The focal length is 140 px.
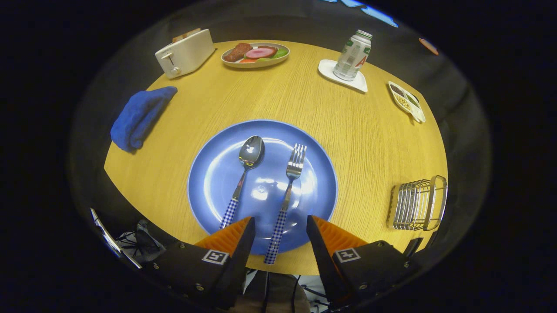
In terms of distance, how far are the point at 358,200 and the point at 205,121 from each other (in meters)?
0.342

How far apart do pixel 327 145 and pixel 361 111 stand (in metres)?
0.147

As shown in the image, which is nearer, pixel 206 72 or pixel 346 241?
pixel 346 241

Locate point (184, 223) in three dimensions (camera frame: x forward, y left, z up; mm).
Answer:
(193, 179, -130)

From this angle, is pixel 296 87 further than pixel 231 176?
Yes

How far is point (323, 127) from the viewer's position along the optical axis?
25.7 centimetres

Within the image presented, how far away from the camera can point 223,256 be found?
0.062 metres

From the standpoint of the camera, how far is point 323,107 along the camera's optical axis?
27.2cm

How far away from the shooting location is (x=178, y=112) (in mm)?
254

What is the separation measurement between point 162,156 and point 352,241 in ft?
1.148

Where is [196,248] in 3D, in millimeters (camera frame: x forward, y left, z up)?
(64, 56, -65)

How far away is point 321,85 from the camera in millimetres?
295

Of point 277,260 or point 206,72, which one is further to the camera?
point 206,72

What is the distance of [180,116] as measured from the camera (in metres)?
0.251

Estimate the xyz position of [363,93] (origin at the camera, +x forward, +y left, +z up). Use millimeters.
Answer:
(295, -218, 211)

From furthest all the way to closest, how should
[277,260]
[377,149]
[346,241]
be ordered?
[377,149], [277,260], [346,241]

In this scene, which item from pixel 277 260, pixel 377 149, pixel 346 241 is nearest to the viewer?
pixel 346 241

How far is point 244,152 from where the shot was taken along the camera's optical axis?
0.208 metres

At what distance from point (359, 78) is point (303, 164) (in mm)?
372

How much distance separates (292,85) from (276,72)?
0.070 m

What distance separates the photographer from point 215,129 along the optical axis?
245 mm

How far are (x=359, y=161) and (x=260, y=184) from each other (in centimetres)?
18.7

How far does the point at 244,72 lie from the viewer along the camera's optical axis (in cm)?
29.4
